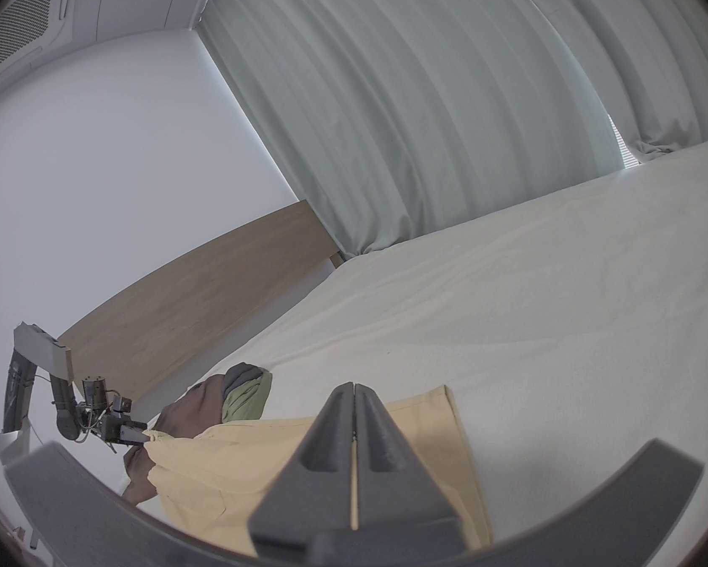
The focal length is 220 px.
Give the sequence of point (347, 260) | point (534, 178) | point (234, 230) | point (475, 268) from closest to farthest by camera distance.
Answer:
point (475, 268) < point (534, 178) < point (234, 230) < point (347, 260)

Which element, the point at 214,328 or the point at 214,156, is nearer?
the point at 214,328

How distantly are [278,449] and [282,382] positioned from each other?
0.204 metres

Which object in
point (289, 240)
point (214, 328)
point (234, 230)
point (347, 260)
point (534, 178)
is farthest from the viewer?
point (347, 260)

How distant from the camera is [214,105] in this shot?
1015 millimetres

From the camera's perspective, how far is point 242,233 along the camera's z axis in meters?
1.023

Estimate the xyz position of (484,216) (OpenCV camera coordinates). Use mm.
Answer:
(515, -259, 760)

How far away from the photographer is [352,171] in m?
1.021

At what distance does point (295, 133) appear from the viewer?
1.045m

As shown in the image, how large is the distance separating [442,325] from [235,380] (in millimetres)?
478

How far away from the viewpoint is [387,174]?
92.4 centimetres

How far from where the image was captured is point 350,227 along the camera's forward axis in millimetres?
1234

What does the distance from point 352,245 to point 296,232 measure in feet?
1.100

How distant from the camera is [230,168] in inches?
42.07

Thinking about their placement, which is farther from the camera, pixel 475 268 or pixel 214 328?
pixel 214 328

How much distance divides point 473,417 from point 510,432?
41mm

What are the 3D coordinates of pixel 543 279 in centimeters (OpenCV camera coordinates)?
(31.0, -0.3, 29.0)

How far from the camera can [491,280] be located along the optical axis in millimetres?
381

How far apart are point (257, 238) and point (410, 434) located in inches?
43.23

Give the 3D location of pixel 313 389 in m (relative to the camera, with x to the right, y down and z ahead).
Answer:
(-0.073, 0.193, 0.376)

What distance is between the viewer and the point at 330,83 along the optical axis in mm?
800

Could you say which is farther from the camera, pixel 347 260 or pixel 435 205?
pixel 347 260

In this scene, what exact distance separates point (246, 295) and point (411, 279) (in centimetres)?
76.9
